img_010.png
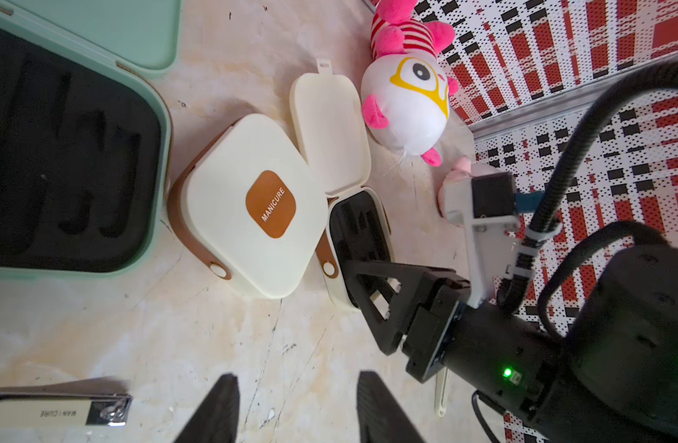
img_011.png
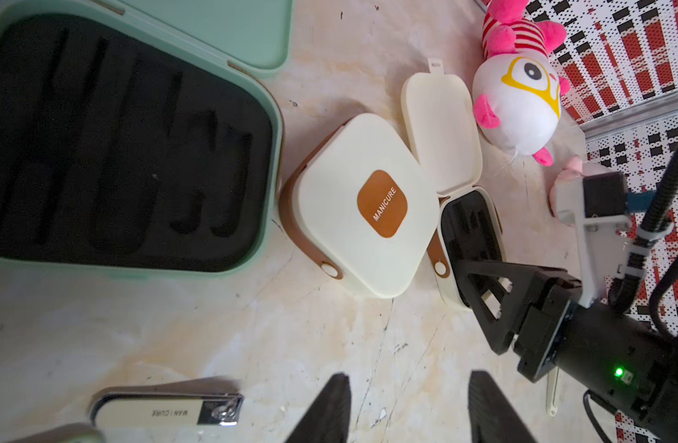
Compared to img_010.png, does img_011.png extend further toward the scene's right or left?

left

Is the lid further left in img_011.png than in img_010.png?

no

